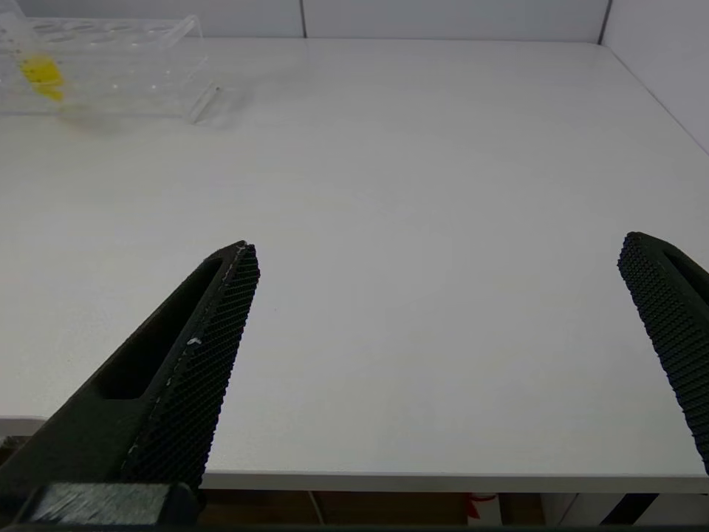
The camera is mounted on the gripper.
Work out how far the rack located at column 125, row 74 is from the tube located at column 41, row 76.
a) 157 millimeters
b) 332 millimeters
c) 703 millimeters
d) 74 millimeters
d
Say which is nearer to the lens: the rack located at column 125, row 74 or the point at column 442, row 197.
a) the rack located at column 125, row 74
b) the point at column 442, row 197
b
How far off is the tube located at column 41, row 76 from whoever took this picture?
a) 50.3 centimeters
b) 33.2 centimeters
a
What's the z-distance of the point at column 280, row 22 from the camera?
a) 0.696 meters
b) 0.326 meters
a
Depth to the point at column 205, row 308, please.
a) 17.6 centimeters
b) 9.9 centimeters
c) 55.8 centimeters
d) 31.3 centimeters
b
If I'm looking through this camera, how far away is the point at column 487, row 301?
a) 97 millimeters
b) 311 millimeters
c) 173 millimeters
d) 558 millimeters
b
